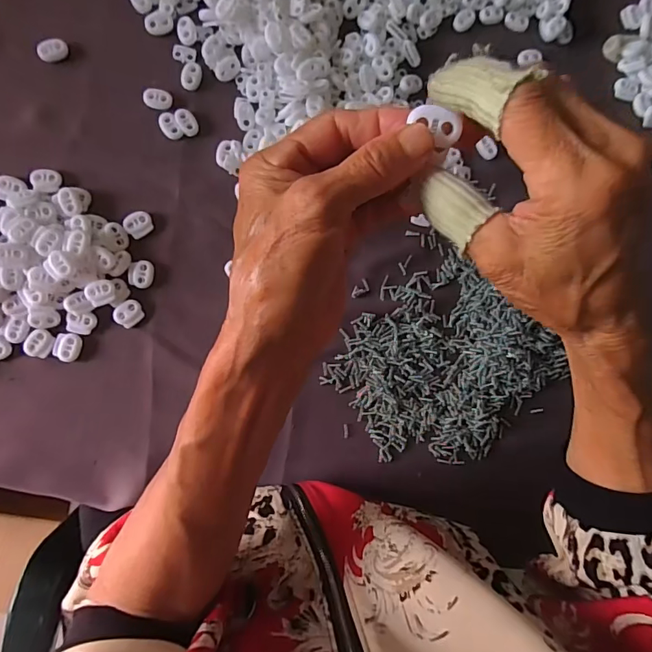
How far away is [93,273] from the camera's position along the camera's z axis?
357 mm

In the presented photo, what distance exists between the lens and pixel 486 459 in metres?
0.401

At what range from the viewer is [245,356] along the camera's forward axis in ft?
0.642

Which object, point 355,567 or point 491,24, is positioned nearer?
point 355,567

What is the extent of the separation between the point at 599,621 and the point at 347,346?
24.4 centimetres

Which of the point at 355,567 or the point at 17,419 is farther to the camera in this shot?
the point at 17,419

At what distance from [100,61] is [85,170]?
0.089 meters

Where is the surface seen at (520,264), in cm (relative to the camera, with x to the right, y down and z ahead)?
(7.6, -2.4, 17.9)

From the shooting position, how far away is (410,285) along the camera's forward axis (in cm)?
40.0

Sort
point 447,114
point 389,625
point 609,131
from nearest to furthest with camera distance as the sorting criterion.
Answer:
point 609,131
point 447,114
point 389,625

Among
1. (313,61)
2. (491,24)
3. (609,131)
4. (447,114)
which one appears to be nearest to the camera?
(609,131)

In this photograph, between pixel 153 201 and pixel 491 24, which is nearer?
pixel 153 201

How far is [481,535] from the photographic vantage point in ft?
1.229

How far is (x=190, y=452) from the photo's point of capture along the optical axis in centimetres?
22.4

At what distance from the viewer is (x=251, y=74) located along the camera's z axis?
0.382m

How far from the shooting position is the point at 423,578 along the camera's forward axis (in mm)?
274

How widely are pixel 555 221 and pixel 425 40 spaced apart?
330 millimetres

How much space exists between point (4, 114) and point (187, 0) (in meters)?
0.173

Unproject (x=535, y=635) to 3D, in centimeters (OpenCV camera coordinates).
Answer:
(10.4, 15.3, 22.7)

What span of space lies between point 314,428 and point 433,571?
14.9 cm

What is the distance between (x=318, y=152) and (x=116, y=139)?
0.251m

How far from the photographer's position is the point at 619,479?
0.825 ft

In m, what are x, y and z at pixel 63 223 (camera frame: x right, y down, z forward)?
(-0.205, -0.079, 0.356)
